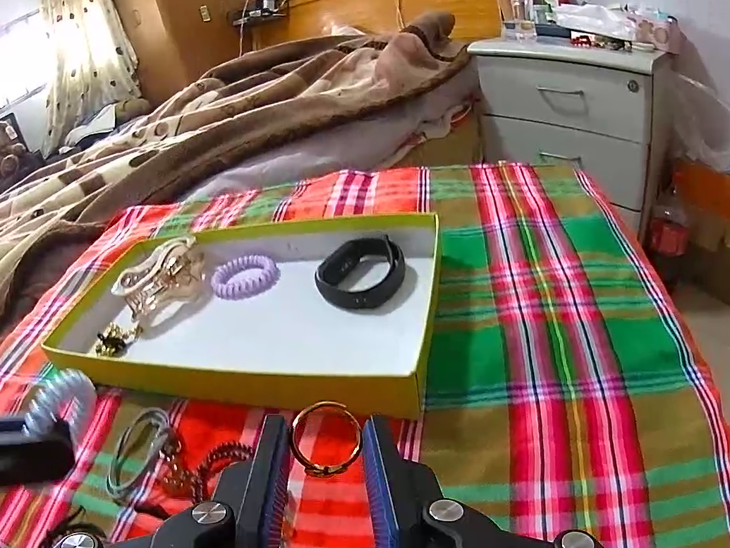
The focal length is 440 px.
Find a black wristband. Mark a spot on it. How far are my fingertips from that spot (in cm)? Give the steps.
Where the fingertips would meet: pixel (325, 439), depth ≈ 12.9 cm
Black wristband: pixel (343, 262), depth ≈ 30.4 cm
Ahead = object depth - fingertip depth = 30.4 - 12.9 = 17.5 cm
Right of the fingertips ≈ 1.4 cm
Down from the fingertips ≈ -7.7 cm
Total distance = sqrt(ahead^2 + right^2 + down^2) = sqrt(17.5^2 + 1.4^2 + (-7.7)^2) = 19.2 cm
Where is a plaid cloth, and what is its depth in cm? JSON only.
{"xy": [573, 408], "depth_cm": 18.4}
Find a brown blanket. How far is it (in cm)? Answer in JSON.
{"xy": [44, 239], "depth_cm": 55.8}
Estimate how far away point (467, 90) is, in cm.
87.4
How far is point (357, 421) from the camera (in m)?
0.213
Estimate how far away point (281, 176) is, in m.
0.680
